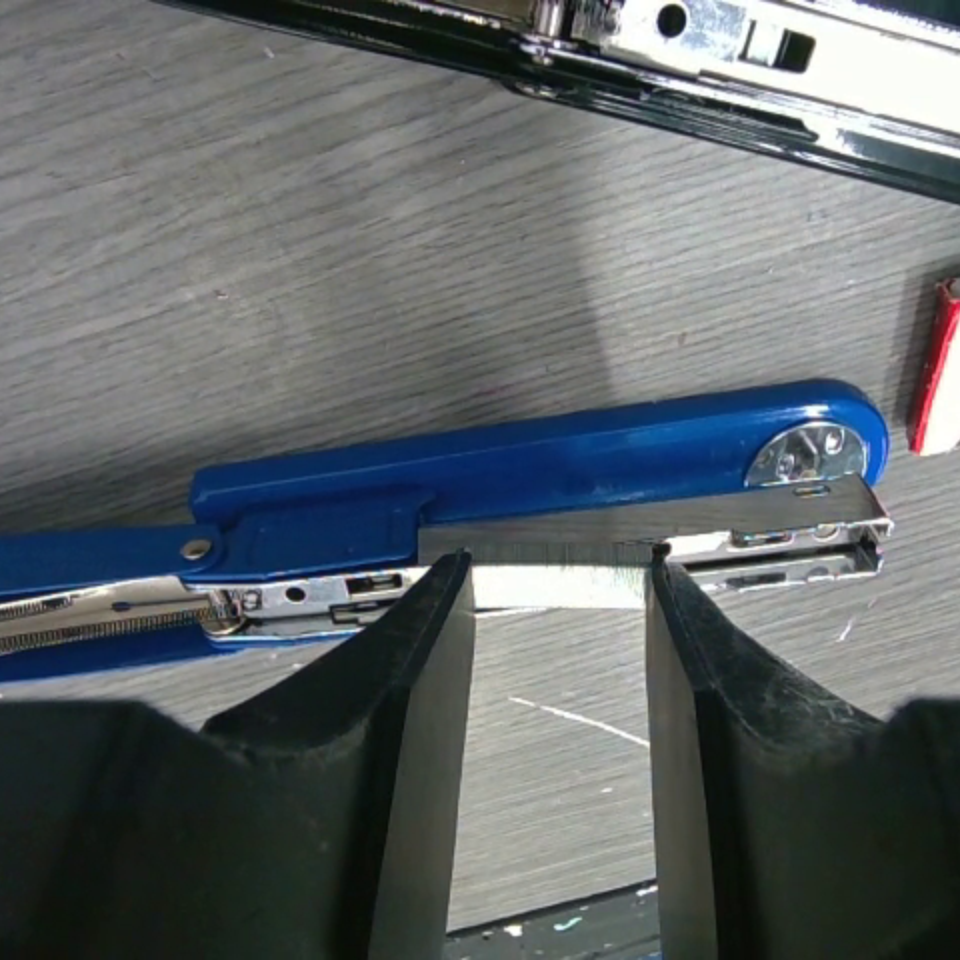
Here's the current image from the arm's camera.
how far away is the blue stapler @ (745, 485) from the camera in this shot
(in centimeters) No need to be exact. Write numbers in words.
seventeen centimetres

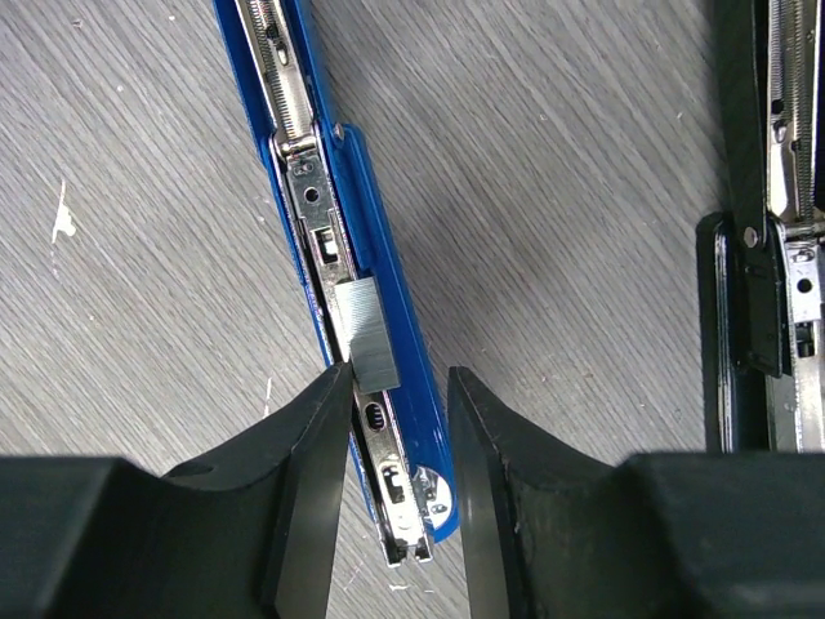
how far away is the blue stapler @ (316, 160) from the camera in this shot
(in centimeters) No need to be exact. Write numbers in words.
fifteen centimetres

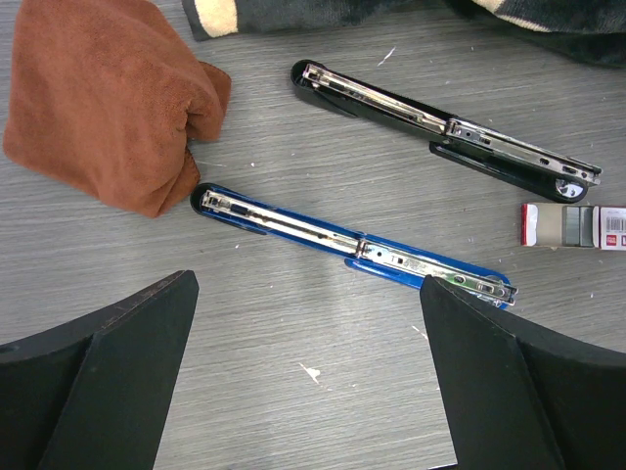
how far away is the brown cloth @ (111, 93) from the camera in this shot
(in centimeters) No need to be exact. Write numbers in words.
twenty-five centimetres

